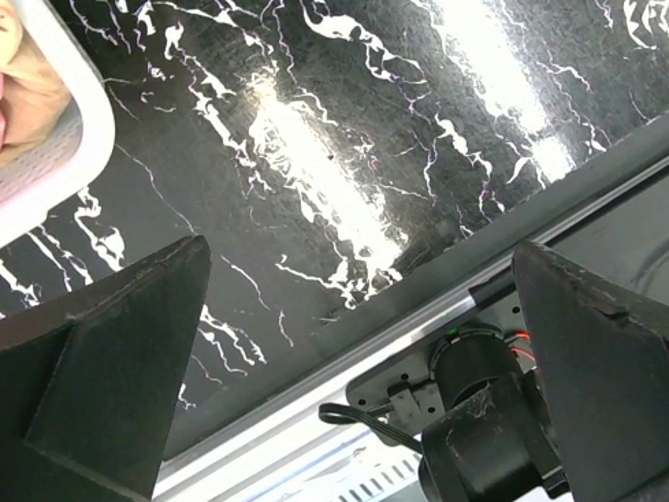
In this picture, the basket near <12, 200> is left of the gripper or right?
I'm going with left.

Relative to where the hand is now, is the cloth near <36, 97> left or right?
The answer is left.

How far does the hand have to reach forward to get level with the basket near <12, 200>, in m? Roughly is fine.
Approx. 0.08 meters.

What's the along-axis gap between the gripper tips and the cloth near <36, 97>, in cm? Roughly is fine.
I'd say 14 centimeters.

